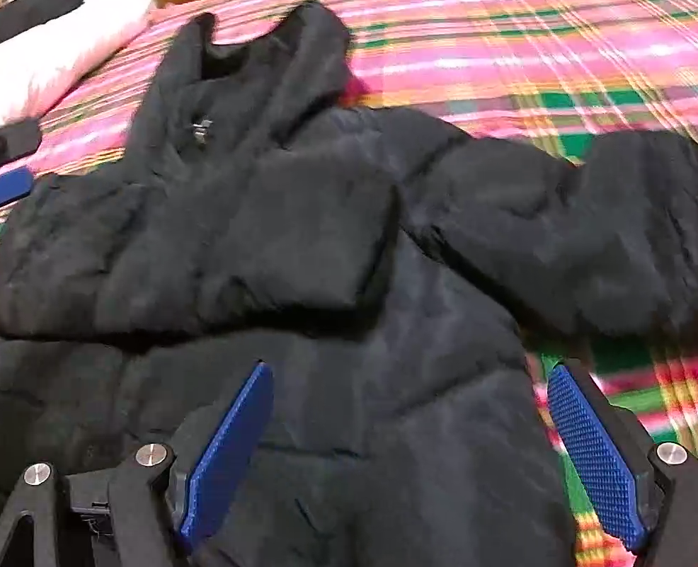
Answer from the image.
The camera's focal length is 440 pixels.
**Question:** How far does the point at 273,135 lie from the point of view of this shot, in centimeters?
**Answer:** 34 cm

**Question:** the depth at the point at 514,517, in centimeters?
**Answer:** 15 cm

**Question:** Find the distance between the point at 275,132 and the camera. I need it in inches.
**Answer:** 13 in

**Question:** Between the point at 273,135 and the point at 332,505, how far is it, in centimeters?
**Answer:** 28 cm

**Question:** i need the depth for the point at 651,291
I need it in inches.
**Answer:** 7 in

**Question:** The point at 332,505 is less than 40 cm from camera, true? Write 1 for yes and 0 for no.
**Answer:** 1

